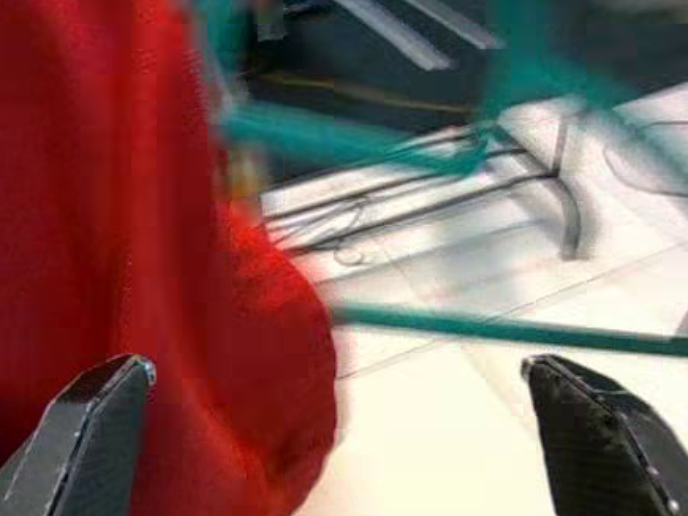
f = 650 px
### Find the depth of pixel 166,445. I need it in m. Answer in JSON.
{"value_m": 0.10}

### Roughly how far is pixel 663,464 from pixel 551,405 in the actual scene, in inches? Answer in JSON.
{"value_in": 1}

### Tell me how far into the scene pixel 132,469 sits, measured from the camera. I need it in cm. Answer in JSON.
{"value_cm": 9}

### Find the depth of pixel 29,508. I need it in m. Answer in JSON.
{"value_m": 0.07}

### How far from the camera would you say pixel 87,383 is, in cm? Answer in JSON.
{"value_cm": 9}

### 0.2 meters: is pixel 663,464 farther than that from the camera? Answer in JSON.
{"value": false}

